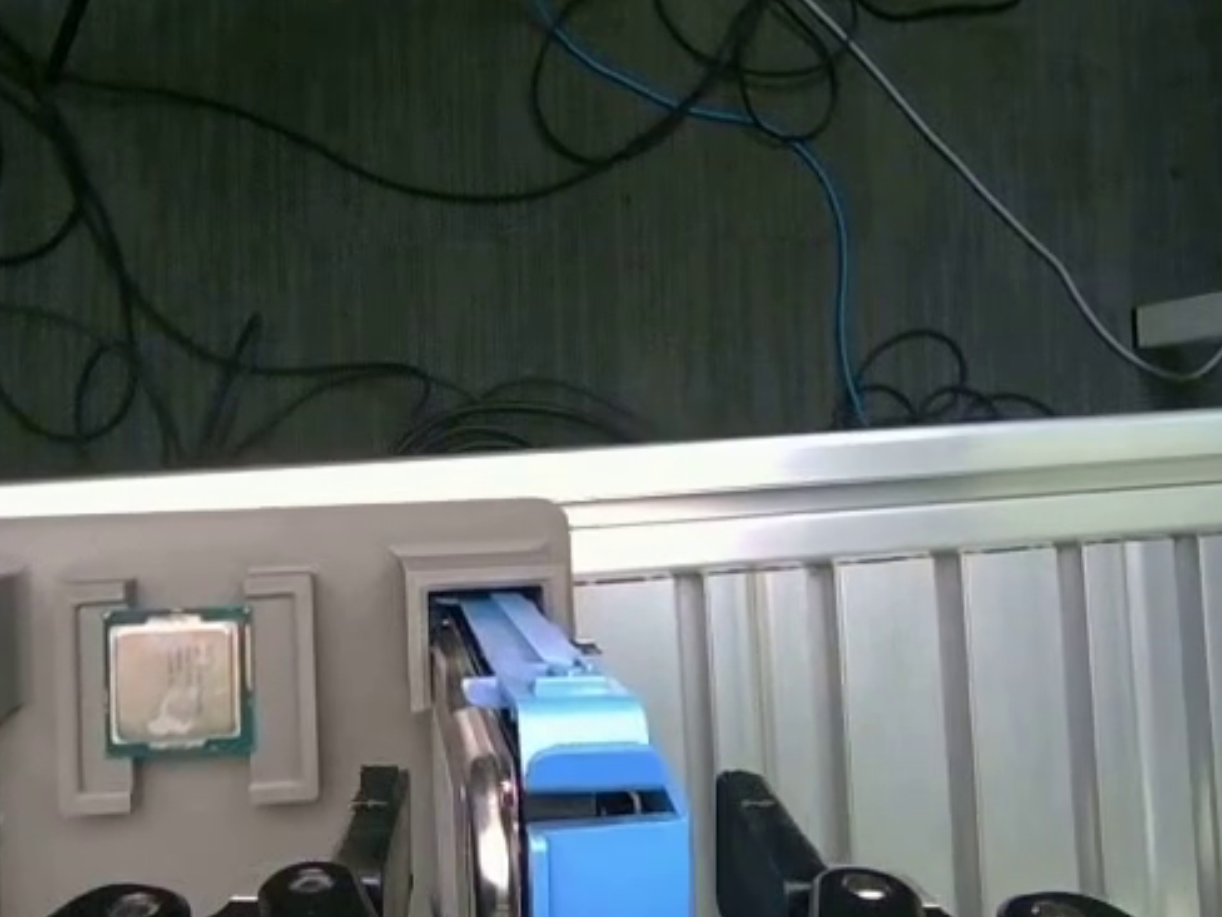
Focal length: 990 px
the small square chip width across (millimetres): 36
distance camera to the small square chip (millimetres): 250
